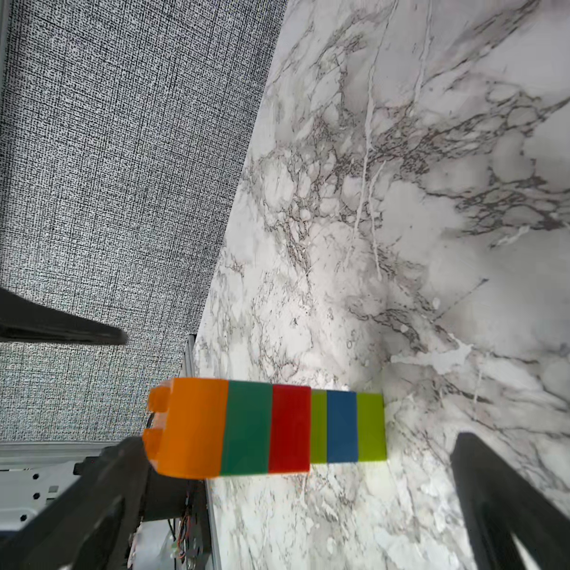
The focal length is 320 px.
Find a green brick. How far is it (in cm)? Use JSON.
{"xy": [249, 410], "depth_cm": 13.7}
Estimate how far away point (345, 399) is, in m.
0.17
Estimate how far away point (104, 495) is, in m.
0.08
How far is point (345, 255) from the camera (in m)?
0.24
